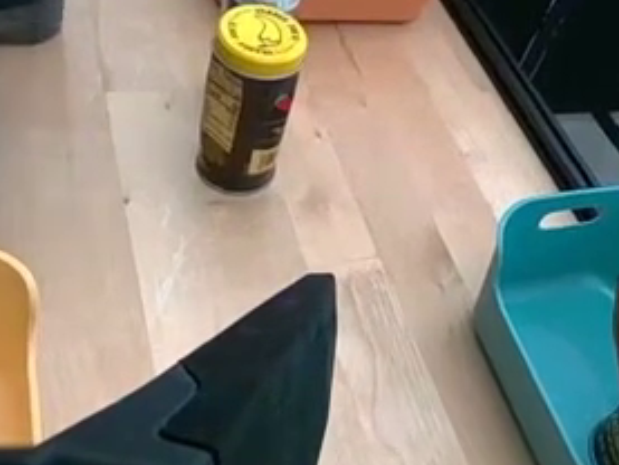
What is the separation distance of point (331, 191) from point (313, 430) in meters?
0.381

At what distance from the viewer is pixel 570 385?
0.410m

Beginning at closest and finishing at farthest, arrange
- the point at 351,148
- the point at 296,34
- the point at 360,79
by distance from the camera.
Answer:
the point at 296,34
the point at 351,148
the point at 360,79

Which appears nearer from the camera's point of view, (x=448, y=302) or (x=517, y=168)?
(x=448, y=302)

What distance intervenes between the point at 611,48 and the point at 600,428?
160.5cm

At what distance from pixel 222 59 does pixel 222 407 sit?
338mm

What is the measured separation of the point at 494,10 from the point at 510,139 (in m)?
1.144

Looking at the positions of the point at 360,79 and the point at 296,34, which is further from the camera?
the point at 360,79

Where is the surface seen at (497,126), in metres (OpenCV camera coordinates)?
(0.147, -0.083, 0.546)

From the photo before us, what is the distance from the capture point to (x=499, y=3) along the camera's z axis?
1550 mm

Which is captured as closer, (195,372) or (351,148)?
(195,372)

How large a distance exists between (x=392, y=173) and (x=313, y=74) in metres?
0.105

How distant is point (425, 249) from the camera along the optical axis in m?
0.455

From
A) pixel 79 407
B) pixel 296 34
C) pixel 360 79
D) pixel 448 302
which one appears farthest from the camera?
pixel 360 79

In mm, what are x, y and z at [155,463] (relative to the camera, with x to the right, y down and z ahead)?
(-11, 16, 55)

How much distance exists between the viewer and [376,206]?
18.49 inches

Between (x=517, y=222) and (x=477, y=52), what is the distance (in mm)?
261

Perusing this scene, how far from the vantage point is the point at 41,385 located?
0.360 metres

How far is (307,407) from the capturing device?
3.51 inches

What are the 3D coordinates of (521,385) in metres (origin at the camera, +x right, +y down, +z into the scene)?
(0.110, 0.079, 0.367)

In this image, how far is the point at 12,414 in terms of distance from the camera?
0.338 m

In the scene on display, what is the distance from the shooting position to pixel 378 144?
0.506m

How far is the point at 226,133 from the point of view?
1.377ft
